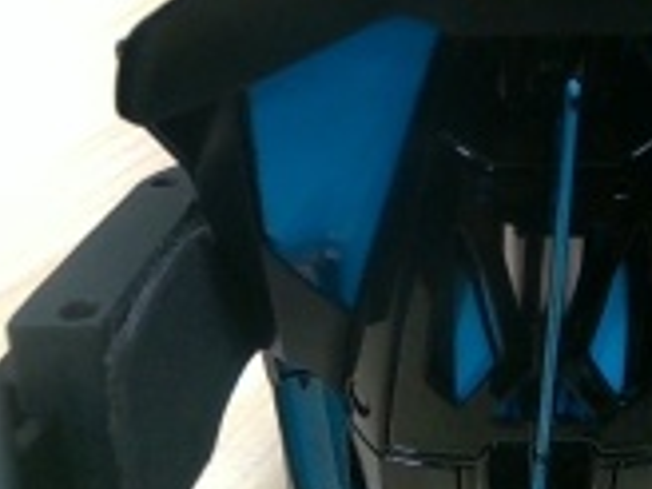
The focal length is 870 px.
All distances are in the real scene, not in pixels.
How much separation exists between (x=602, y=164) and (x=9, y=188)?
0.213 m

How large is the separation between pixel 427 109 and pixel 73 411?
0.037 meters

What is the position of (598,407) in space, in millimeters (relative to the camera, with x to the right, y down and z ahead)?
(26, 15, 81)

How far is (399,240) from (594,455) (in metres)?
0.029

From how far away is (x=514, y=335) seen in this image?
79mm

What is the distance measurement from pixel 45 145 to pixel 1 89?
0.028m

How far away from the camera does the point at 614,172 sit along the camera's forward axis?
7.2cm

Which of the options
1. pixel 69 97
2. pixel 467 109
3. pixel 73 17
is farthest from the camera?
pixel 73 17

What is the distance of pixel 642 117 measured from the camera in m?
0.070

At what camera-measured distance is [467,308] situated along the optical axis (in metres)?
0.079

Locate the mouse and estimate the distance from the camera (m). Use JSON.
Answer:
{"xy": [538, 276], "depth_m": 0.076}

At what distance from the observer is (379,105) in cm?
7.4

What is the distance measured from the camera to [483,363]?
0.081 m

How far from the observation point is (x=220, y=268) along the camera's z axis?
88 millimetres

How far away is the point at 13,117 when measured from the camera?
0.269m

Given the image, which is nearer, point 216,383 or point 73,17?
point 216,383

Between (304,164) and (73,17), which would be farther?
(73,17)

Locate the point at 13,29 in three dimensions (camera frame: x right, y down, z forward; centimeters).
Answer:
(-10.1, -7.1, 29.2)
